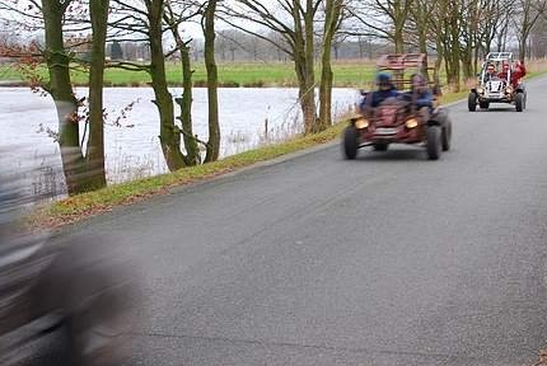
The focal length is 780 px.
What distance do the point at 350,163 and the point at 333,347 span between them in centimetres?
839

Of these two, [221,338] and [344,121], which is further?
[344,121]

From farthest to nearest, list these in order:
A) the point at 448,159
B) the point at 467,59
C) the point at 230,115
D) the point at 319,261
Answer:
the point at 467,59 > the point at 230,115 > the point at 448,159 > the point at 319,261

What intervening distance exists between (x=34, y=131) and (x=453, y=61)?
1490 inches

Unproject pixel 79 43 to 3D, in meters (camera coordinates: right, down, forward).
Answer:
(-3.75, -2.71, 15.35)

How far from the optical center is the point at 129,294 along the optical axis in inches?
174

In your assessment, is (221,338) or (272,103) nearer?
(221,338)

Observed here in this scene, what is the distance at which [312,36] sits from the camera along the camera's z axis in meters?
23.3

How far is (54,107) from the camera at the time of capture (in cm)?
481

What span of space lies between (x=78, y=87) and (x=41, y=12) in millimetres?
1998

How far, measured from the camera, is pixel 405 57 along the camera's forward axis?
1446 centimetres

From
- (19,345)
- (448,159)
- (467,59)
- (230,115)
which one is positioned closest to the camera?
(19,345)

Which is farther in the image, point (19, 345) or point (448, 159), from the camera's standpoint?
point (448, 159)

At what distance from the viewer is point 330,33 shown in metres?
24.6

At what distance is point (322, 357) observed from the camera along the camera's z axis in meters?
4.58

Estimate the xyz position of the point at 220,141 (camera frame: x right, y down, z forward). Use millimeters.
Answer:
(-1399, -1111, 20981)

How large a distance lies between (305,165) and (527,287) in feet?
23.8

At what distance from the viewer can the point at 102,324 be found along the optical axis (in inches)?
167

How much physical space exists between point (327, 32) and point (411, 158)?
12039 mm

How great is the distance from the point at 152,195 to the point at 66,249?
622 cm

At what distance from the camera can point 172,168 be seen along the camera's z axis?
17739 mm

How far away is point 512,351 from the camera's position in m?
4.61

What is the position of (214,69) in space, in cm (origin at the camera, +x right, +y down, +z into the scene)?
(-151, -294, 2017)
